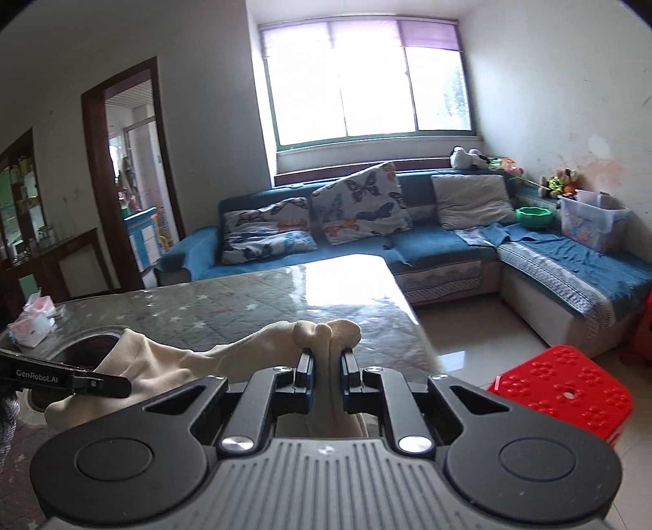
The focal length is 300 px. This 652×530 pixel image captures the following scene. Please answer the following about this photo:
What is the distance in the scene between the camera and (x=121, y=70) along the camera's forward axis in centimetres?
158.9

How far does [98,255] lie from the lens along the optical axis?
2.182 metres

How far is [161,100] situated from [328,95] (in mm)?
1531

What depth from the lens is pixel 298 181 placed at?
2.340 meters

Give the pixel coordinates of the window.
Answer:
(367, 82)

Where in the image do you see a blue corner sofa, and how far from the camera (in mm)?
(428,249), 1584 mm

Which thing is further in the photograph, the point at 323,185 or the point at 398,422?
the point at 323,185

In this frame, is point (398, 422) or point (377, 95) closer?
point (398, 422)

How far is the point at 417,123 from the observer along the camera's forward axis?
2602 mm

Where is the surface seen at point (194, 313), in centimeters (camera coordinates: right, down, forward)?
(-25.1, 5.9, 53.2)

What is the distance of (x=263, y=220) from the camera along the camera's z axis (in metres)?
1.958

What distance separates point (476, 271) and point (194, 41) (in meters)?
2.580

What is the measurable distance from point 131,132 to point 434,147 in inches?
159.59

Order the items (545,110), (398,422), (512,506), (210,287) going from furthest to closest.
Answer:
(545,110) > (210,287) > (398,422) > (512,506)

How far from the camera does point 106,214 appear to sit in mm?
2141

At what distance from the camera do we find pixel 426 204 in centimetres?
204.7

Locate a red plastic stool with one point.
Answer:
(562, 394)

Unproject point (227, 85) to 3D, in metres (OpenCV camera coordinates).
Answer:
(-0.730, -1.451, 1.789)

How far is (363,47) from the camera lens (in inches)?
88.74

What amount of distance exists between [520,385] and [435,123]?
2887 mm
